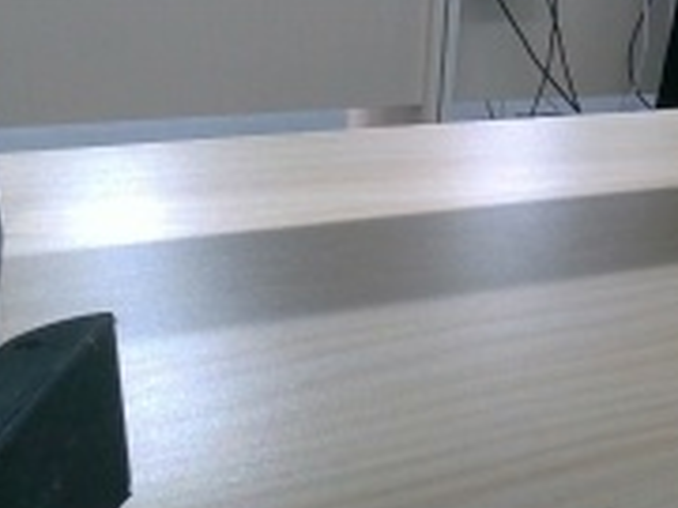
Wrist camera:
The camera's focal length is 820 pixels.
[request] What's the distance from my viewpoint to the point at (393,299) in millimetres?
[reply] 223 mm.
[request] What's the distance from my viewpoint to the point at (88,167) in millimetres?
[reply] 319 mm.
[request] What's the distance from my viewpoint to the point at (118,1) in millimetres?
[reply] 1235 mm.
[request] What's the distance from my viewpoint to the point at (597,408) in millimetres?
[reply] 178 mm.
[request] What's the distance from my viewpoint to the point at (80,257) in millimetres?
[reply] 245 mm.
[request] What's the distance from my viewpoint to the point at (408,359) in millimetres?
[reply] 195 mm.
[request] Guess how far the point at (340,393) is from the lens. Report lengths in millimetres.
[reply] 181 mm.
